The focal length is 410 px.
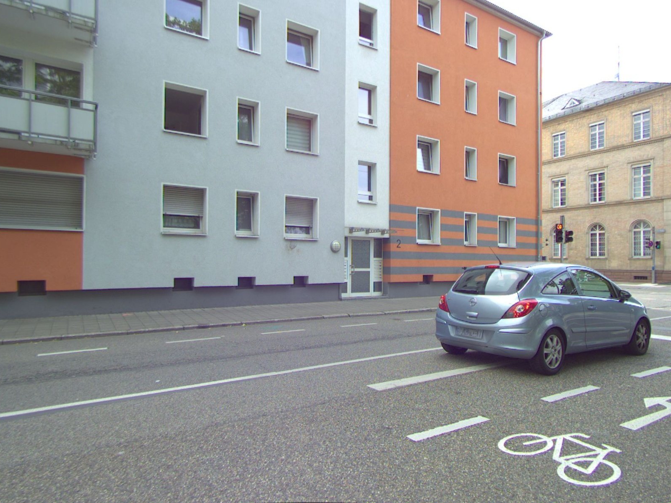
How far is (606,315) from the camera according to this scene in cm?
628

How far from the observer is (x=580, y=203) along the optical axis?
3552 cm

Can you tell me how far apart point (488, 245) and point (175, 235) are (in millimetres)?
13580

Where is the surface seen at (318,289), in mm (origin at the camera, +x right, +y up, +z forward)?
(-611, -1247, 14151)

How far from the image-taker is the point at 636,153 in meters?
32.3

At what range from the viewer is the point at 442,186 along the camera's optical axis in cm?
1732

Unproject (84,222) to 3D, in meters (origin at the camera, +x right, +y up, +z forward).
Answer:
(-6.30, 0.69, 10.06)

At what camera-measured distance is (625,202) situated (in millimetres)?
32849

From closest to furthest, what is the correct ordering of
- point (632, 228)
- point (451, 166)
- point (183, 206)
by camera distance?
point (183, 206)
point (451, 166)
point (632, 228)

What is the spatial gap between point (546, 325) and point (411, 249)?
10.8m

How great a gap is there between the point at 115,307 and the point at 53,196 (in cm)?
306

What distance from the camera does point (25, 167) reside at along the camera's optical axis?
9.39 meters

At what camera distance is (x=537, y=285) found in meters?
5.62

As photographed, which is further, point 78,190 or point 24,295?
point 78,190

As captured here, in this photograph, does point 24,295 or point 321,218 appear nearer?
point 24,295

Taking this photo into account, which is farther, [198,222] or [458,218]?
[458,218]

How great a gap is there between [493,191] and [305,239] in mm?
10042

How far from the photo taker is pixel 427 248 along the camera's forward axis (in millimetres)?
16761

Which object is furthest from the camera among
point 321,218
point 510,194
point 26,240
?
point 510,194

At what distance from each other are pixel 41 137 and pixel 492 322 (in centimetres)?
961

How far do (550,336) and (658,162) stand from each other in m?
33.5

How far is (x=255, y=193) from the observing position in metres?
12.7

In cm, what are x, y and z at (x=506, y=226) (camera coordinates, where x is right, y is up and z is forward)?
(809, 115, 2007)
